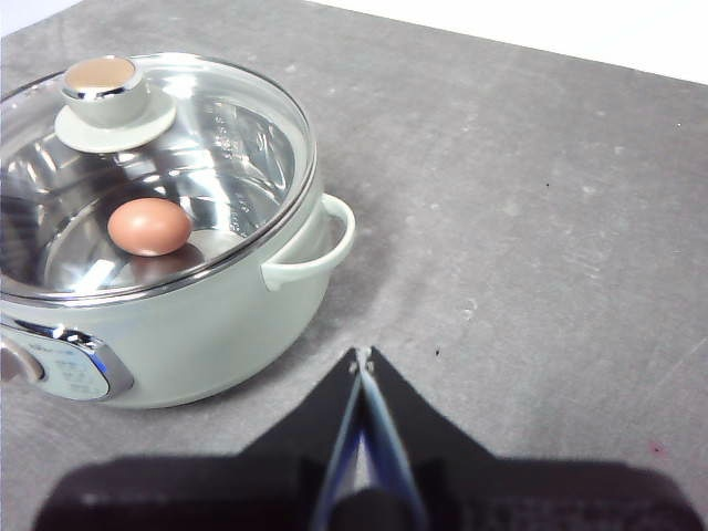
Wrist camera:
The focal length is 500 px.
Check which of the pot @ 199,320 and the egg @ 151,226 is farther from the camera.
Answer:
egg
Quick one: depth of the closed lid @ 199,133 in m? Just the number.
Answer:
0.411
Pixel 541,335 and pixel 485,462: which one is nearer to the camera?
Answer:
pixel 485,462
